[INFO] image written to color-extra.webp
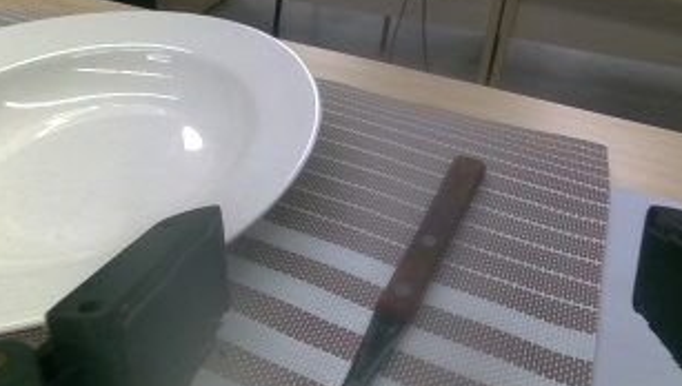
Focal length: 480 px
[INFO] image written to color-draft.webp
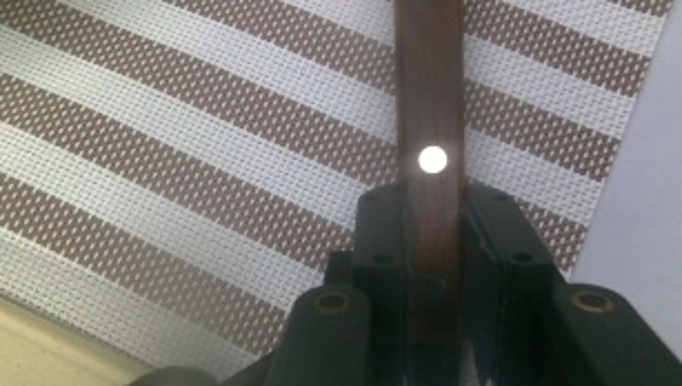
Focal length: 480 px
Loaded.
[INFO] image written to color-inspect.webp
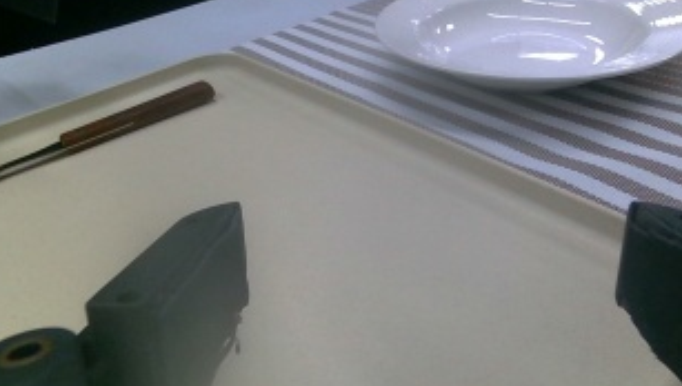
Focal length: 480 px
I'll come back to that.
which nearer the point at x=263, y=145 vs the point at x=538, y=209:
the point at x=538, y=209
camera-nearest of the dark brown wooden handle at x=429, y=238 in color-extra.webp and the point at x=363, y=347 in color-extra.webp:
the point at x=363, y=347 in color-extra.webp
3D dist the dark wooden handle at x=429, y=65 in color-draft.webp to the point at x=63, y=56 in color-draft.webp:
9.8 cm
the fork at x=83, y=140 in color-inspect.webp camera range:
31.2 cm
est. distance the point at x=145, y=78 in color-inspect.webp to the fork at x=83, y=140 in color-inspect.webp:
8.1 cm
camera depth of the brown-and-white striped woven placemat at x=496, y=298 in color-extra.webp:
18.2 cm
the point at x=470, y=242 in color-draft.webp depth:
8.0 cm
